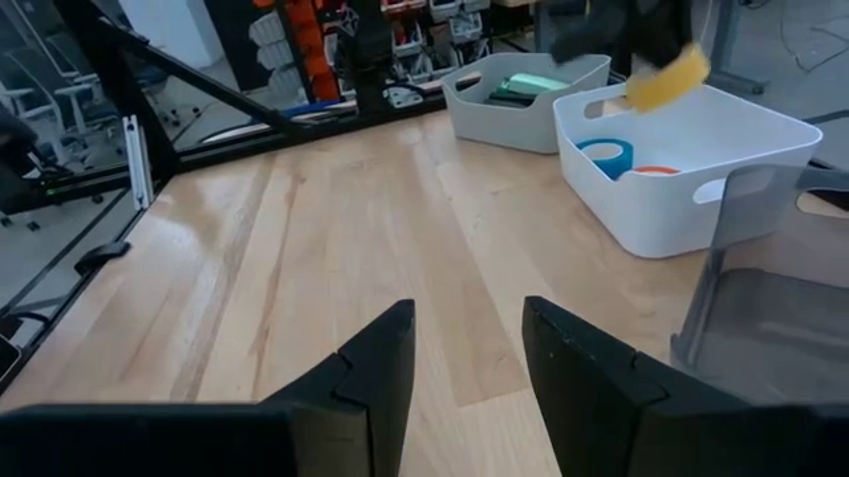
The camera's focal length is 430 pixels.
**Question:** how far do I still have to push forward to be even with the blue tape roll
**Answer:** 33.4 cm

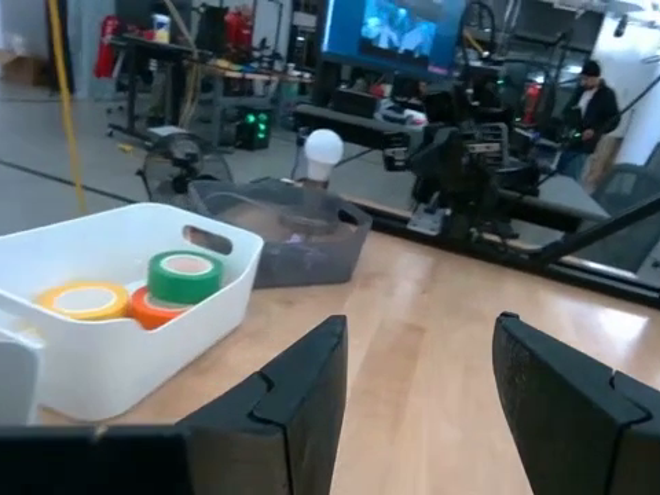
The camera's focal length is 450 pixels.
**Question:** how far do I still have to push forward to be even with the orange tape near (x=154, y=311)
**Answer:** 21.4 cm

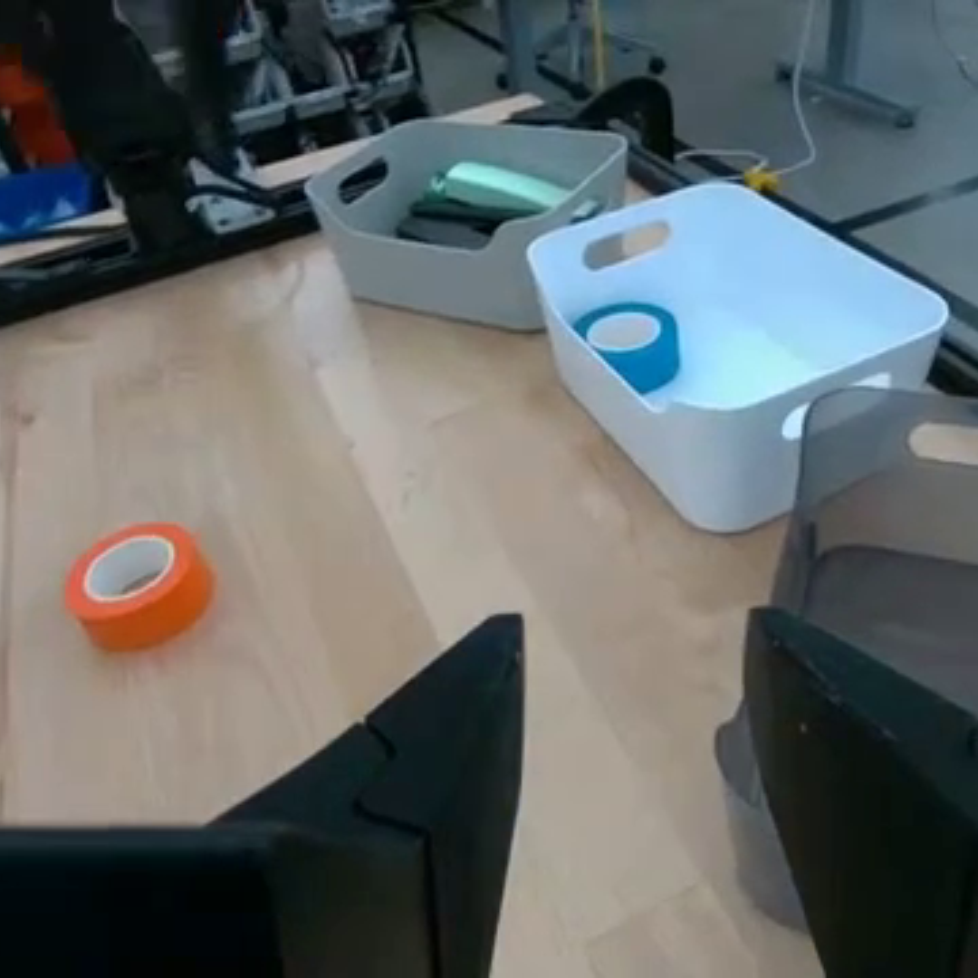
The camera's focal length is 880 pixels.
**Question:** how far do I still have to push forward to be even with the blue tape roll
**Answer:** 41.0 cm

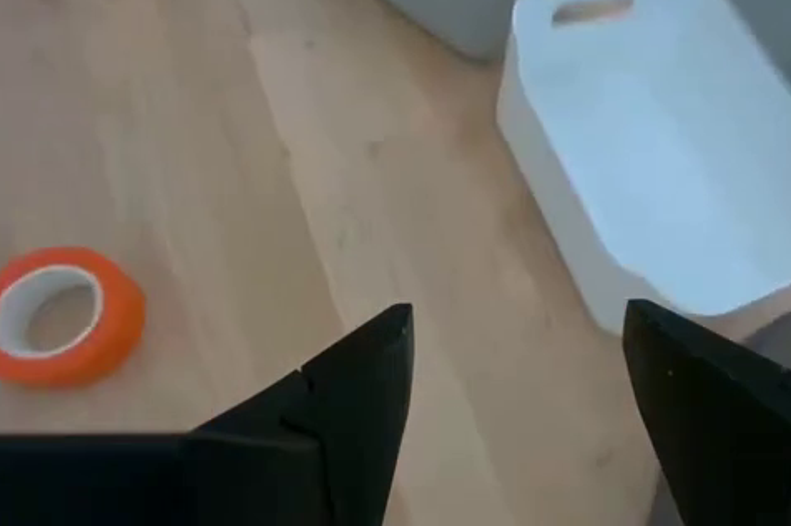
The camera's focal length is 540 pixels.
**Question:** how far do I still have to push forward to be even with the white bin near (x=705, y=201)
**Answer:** 24.1 cm

